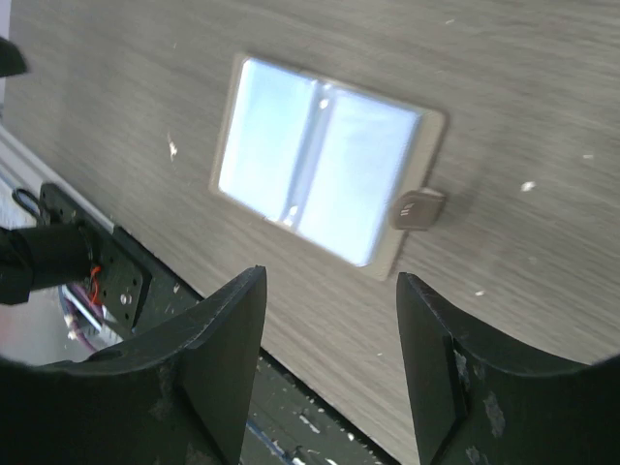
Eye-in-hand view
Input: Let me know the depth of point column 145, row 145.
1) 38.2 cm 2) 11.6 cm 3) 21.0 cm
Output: 1
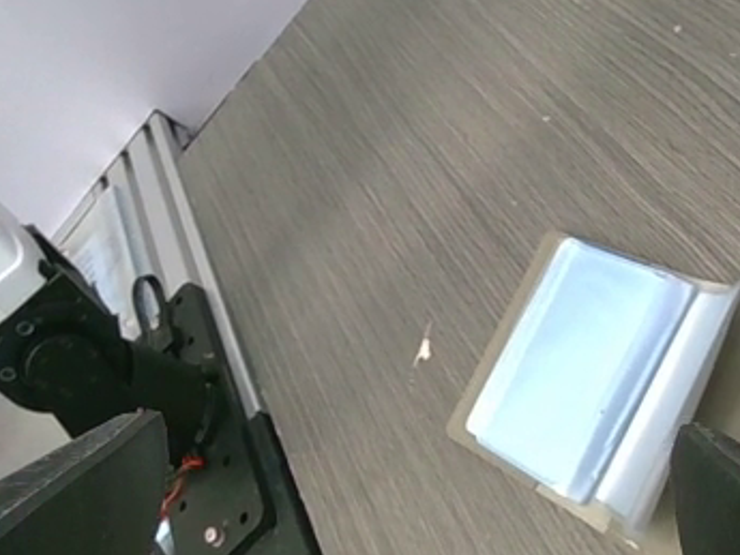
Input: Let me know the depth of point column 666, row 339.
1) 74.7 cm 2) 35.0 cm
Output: 2
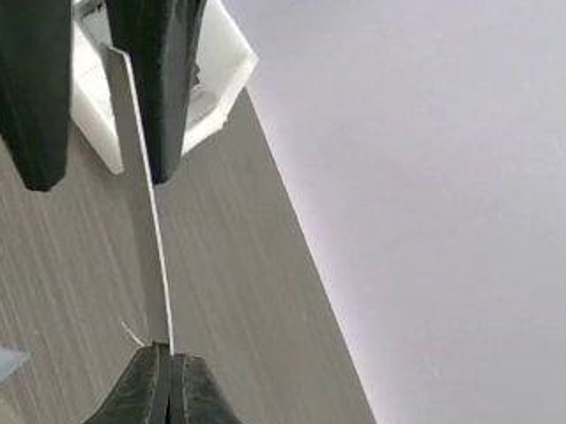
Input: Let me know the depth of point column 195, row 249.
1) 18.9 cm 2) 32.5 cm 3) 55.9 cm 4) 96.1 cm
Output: 3
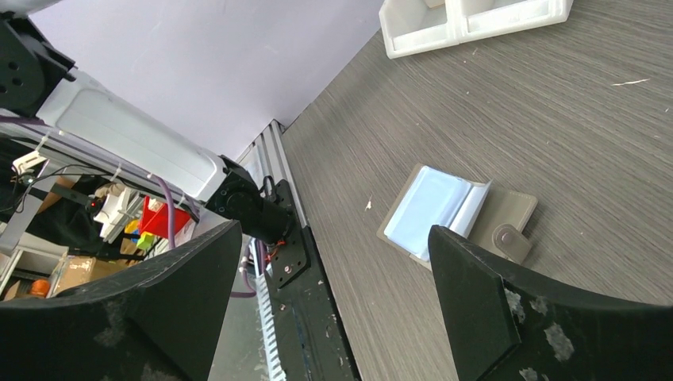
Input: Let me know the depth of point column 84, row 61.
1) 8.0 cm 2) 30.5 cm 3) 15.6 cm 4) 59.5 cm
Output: 4
